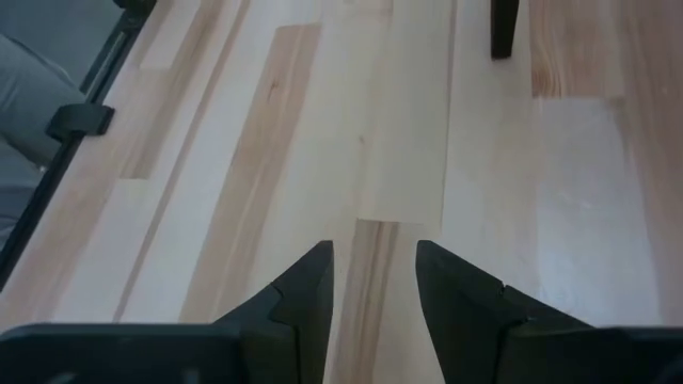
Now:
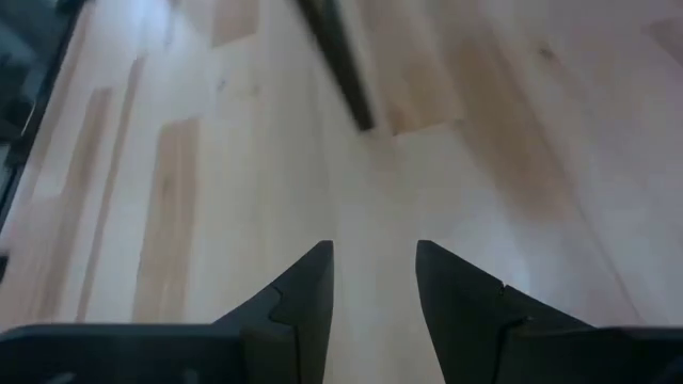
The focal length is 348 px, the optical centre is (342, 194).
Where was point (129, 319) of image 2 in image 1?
[216, 201]
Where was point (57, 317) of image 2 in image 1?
[150, 179]
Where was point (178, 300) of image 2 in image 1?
[267, 197]
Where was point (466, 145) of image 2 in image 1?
[618, 128]
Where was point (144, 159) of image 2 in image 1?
[256, 54]
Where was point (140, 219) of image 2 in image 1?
[242, 111]
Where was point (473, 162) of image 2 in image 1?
[621, 148]
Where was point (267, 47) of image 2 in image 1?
out of view
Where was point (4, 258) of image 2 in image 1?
[110, 113]
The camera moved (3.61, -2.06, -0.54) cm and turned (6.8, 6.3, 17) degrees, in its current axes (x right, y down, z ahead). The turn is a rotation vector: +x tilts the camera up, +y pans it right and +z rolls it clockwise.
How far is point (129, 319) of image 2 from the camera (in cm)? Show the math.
In image 1: (216, 201)
Lens distortion: small
Without the rotation = (216, 201) rotated by (-6.8, -6.3, -17) degrees = (183, 288)
Parallax in x = 183 − 129 = 54 px
Pixels from centre = 183 − 342 = -159 px
Depth = (focal length × move right − pixels from centre × move ahead) ÷ parallax = (348 × 3.61 − (-159) × (-0.54)) ÷ 54 = (1256.28 − 85.86) ÷ 54 = 1170.42 ÷ 54 = 21.7 cm
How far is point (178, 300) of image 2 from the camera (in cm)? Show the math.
In image 1: (267, 197)
Lens distortion: small
Without the rotation = (267, 197) rotated by (-6.8, -6.3, -17) degrees = (236, 267)
Parallax in x = 236 − 178 = 58 px
Pixels from centre = 236 − 342 = -106 px
Depth = (focal length × move right − pixels from centre × move ahead) ÷ parallax = (348 × 3.61 − (-106) × (-0.54)) ÷ 58 = (1256.28 − 57.24) ÷ 58 = 1199.04 ÷ 58 = 20.7 cm
